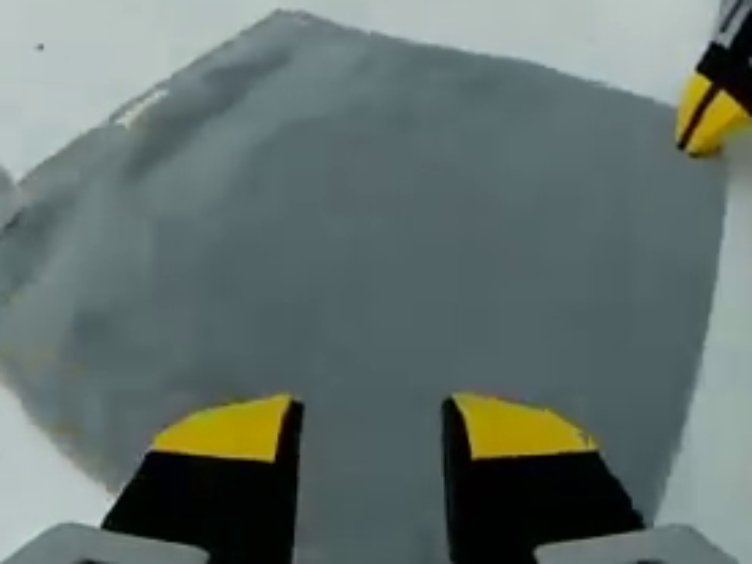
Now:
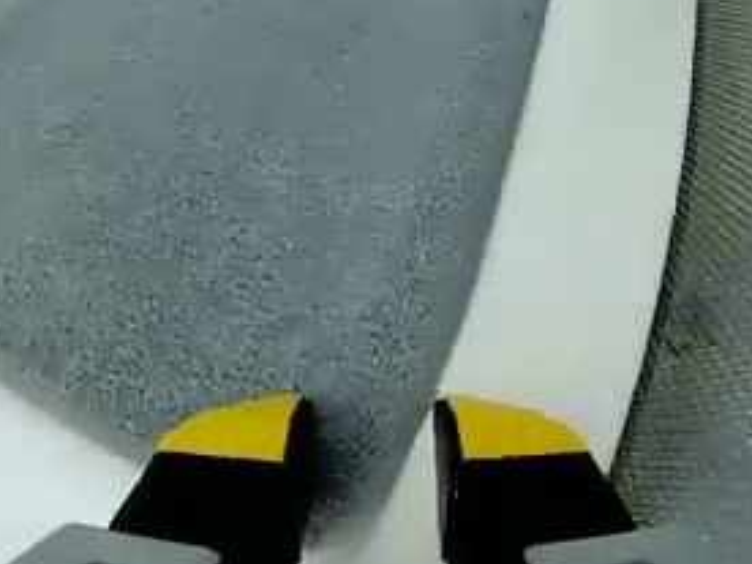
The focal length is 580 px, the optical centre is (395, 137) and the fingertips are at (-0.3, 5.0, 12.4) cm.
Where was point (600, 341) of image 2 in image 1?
[727, 542]
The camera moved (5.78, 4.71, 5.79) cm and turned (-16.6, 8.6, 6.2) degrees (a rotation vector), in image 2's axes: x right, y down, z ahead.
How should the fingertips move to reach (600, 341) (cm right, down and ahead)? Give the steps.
Match in image 1: (727, 542)
Lens distortion: too large to triangulate
Estimated depth ~ 13.4 cm
Right of the camera ~ 5.2 cm
Down from the camera ~ 5.2 cm
From the fingertips = (right, down, depth) - fingertips = (5.2, 5.2, 13.4) - (-0.3, 5.0, 12.4) = (5.5, 0.2, 1.0) cm
Between the fingers? no
